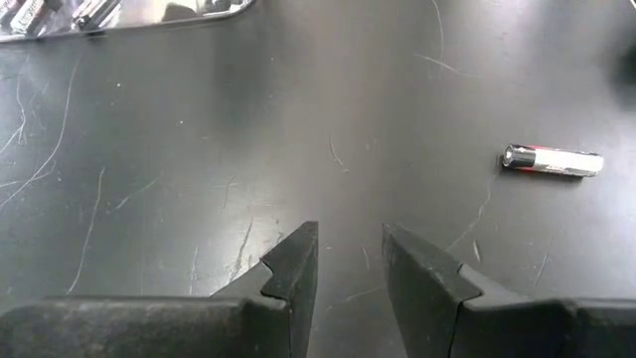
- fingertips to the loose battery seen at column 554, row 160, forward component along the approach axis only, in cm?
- Approx. 9.0 centimetres.
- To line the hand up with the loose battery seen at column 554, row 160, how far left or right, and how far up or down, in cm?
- About 13.0 centimetres to the right and 0.2 centimetres up.
